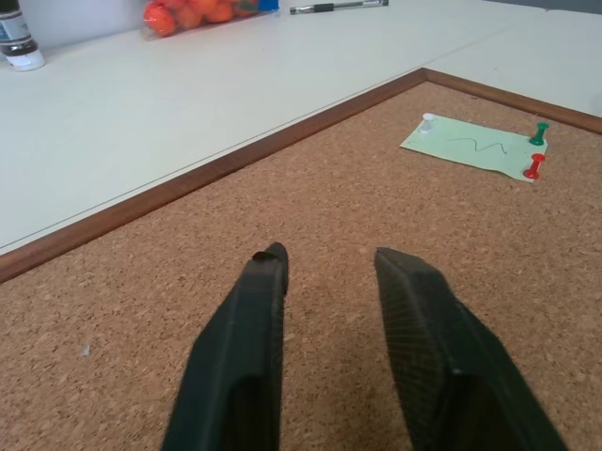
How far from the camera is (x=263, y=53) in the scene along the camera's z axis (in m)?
0.41

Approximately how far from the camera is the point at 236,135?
0.904 ft

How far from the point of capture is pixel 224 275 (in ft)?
0.53

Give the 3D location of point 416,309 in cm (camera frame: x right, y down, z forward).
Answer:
(2.2, 1.6, 7.2)

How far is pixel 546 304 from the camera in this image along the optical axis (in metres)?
0.14

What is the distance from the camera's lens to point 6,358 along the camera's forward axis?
5.59 inches

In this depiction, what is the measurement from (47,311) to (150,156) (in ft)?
0.45

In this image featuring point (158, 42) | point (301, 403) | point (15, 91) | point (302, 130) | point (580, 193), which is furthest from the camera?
point (158, 42)

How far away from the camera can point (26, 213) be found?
0.22 meters

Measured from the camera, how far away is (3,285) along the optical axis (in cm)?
17.0

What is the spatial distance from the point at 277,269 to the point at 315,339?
63 mm

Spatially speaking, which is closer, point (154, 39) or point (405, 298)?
point (405, 298)

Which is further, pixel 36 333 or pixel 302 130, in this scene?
pixel 302 130

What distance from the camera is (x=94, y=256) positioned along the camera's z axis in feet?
0.58

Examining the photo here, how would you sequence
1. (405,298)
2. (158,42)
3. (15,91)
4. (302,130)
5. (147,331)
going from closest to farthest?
(405,298)
(147,331)
(302,130)
(15,91)
(158,42)

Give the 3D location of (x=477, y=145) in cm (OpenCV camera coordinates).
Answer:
(10.8, -5.2, 22.7)

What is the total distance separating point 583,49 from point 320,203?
355 millimetres

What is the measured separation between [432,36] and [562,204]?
321mm

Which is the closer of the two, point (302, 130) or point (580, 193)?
point (580, 193)

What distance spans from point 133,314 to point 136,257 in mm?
33

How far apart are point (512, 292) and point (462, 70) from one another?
0.891 ft

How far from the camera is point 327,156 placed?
0.23 m

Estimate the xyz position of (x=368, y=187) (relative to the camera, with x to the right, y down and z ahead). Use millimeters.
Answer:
(36, -23, 203)
